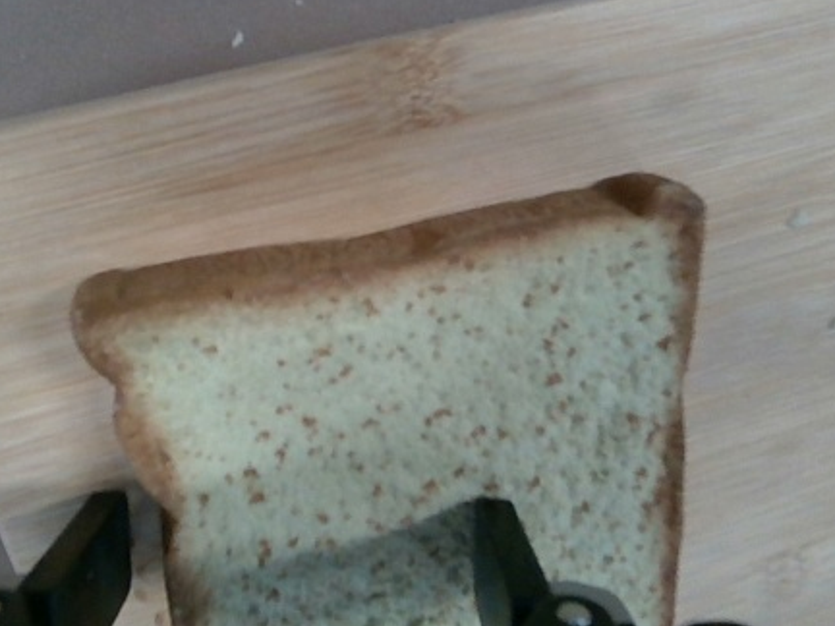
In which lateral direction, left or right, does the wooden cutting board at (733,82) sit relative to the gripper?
My answer: right.

